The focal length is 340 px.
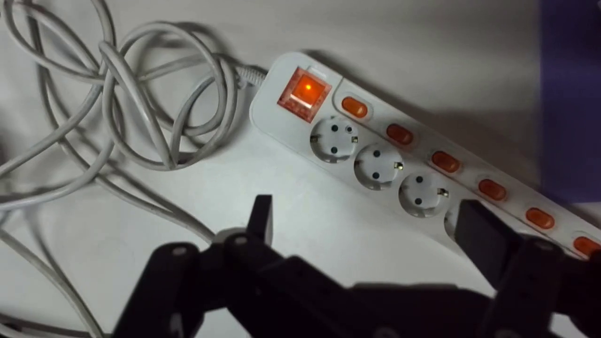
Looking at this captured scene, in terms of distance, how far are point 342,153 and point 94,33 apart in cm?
27.1

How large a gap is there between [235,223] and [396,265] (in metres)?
0.163

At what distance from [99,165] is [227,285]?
27.4 centimetres

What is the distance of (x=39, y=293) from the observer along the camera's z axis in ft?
1.275

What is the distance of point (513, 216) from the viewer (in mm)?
268

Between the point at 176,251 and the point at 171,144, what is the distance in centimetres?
23.0

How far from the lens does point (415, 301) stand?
3.58 inches

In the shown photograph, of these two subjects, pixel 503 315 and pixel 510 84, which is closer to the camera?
pixel 503 315

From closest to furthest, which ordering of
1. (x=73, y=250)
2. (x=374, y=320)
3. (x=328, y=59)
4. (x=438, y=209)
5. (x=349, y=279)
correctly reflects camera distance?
(x=374, y=320) → (x=438, y=209) → (x=328, y=59) → (x=349, y=279) → (x=73, y=250)

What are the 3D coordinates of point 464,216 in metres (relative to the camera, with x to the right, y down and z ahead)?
(0.073, 0.021, 0.155)

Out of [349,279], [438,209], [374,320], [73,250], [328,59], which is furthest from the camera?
[73,250]

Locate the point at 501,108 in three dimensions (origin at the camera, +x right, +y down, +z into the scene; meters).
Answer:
(0.171, -0.053, 0.295)

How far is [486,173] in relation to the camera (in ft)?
0.877

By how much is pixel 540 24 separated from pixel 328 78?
0.594ft

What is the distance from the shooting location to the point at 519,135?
11.66 inches

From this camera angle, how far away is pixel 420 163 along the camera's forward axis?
273 mm

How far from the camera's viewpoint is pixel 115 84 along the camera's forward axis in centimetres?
33.7

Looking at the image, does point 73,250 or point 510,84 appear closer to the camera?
point 510,84

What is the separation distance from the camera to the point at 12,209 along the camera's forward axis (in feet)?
1.238

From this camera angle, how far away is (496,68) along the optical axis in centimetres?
29.2

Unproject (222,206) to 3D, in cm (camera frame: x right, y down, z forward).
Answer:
(-7.9, 3.7, 34.4)

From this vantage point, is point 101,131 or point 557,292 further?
point 101,131

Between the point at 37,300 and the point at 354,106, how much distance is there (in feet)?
1.349
